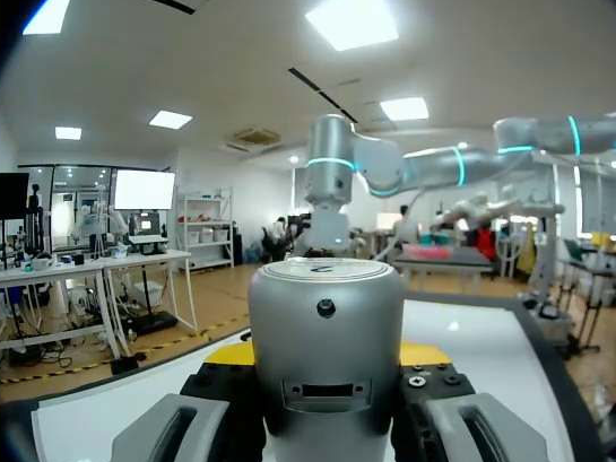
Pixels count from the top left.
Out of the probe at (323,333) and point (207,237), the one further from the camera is point (207,237).
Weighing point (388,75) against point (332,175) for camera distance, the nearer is point (332,175).
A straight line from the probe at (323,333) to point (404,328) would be 0.51 m long.
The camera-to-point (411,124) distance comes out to 3.41 m.
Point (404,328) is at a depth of 0.48 m.
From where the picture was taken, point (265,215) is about 6.04 m away.
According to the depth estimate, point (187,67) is 1.89 m from the camera.
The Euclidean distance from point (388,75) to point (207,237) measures 4.25 m.
